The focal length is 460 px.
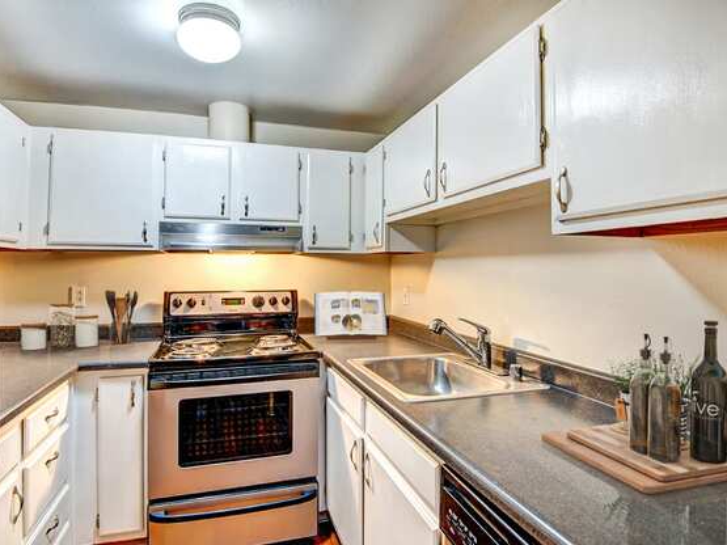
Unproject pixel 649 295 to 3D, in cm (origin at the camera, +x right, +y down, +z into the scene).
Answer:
(84, 7, 131)

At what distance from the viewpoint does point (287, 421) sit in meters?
2.29

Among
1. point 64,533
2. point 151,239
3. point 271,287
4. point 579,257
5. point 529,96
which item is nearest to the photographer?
point 529,96

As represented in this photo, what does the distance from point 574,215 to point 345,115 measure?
2.02m

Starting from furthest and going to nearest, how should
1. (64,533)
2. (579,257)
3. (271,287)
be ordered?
(271,287), (64,533), (579,257)

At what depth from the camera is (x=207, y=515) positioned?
210cm

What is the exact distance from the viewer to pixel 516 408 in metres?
1.41

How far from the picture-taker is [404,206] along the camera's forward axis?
2.24 m

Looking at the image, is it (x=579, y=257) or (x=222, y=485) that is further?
(x=222, y=485)

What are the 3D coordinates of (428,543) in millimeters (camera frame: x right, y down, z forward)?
(172, 708, 1189)

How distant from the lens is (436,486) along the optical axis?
116 cm

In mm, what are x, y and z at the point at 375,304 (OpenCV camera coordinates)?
(76, 200, 2853)

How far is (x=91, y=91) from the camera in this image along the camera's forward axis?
2498 mm

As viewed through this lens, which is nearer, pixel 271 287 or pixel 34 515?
pixel 34 515

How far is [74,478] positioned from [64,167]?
152 cm

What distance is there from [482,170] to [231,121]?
5.60 ft

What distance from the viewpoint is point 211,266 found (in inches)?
114

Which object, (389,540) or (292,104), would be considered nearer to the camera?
(389,540)

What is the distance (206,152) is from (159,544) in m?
1.94

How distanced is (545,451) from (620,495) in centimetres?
22

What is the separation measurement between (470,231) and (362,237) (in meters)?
0.78

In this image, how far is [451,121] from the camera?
175cm

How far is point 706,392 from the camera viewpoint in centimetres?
94
